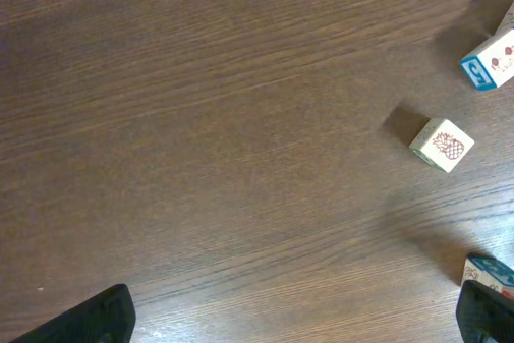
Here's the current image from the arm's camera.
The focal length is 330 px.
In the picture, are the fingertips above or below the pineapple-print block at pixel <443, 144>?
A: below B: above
A
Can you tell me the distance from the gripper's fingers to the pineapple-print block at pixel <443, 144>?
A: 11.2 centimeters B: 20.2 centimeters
B
